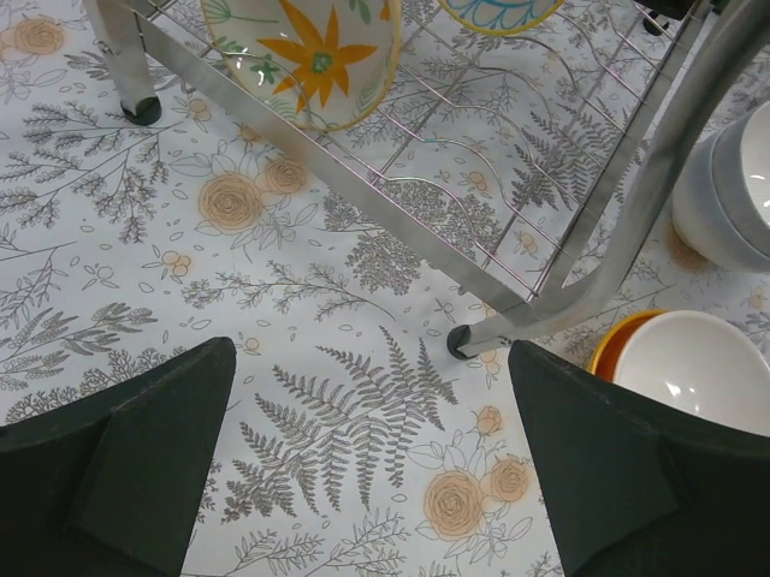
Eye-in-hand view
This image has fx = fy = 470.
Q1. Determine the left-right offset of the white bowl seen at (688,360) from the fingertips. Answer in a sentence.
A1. Seen from the wrist camera, the white bowl seen at (688,360) is offset from the fingertips by 212 mm to the right.

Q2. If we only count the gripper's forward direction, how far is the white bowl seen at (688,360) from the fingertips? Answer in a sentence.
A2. Counting only the direction the gripper points, the white bowl seen at (688,360) is ahead of the jaw tips by 86 mm.

